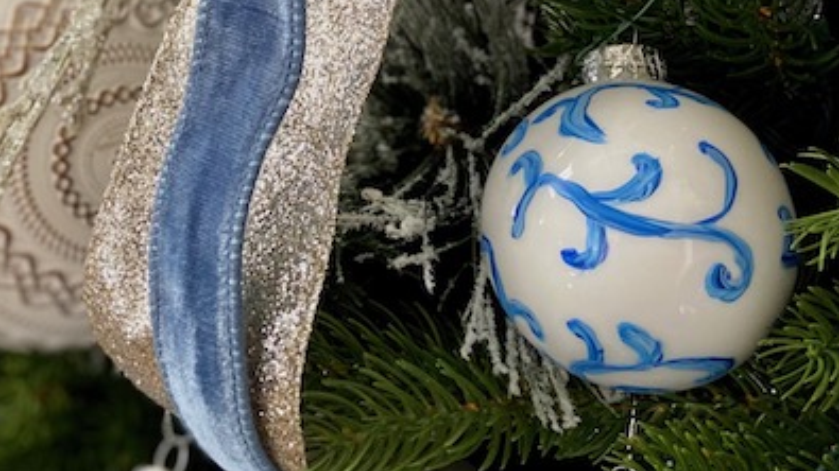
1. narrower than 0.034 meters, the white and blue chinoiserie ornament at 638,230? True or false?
False.
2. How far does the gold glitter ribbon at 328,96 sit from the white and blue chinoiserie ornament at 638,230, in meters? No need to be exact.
Roughly 0.09 meters.
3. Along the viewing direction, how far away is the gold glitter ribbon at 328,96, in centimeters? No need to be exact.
Its depth is about 72 centimeters.
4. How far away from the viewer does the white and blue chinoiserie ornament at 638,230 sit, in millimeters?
Somewhere near 703 millimeters.
